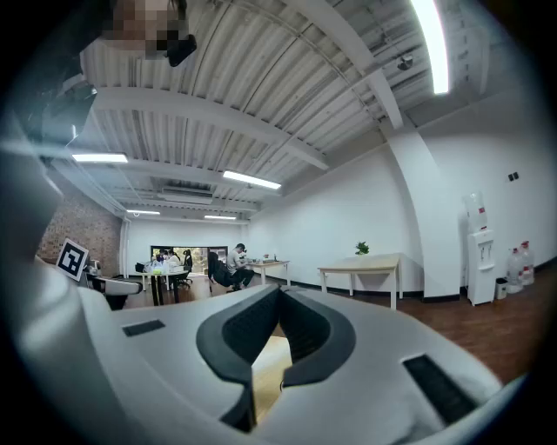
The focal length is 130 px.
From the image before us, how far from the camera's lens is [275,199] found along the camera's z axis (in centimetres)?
450.2

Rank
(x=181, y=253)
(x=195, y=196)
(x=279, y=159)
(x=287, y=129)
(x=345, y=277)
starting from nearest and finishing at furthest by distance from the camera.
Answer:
(x=287, y=129) → (x=345, y=277) → (x=279, y=159) → (x=195, y=196) → (x=181, y=253)

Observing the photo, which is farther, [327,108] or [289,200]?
[289,200]

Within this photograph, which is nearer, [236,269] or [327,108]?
[327,108]

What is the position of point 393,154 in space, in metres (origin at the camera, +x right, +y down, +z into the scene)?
(1.859, -1.105, 1.565)

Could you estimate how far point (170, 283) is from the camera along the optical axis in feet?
10.057

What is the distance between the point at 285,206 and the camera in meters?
4.040

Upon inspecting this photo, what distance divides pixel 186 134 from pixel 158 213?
3605mm

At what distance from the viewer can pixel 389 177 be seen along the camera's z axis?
179.4 centimetres

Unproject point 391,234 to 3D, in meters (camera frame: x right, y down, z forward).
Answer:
(1.894, 0.177, 1.803)

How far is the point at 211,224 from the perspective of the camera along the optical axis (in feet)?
17.605

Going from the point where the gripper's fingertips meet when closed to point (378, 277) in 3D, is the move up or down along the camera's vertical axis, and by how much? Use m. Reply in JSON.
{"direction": "down", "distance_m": 0.903}

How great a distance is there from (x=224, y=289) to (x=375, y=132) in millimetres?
4969

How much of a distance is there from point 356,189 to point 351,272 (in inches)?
66.96

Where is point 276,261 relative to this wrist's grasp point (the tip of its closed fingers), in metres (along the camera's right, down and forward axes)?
(-0.007, 0.890, 3.146)

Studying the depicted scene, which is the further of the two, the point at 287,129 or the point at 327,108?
the point at 287,129

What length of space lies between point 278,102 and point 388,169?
2.075 meters

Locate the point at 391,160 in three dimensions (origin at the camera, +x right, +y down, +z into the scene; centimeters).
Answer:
(196.0, -108.7, 173.6)

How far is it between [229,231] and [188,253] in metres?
1.950

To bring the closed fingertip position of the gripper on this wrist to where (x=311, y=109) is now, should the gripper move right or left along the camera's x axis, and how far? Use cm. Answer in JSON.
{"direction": "right", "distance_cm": 52.1}

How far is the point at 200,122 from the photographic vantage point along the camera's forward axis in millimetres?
1572

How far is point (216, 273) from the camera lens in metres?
2.364

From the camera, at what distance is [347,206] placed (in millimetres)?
2472

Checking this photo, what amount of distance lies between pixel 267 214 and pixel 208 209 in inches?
99.74

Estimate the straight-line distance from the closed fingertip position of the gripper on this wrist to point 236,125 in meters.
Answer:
2.027

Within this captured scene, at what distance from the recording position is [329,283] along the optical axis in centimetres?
270.9

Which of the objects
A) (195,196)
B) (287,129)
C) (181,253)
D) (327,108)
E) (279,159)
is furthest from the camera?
(181,253)
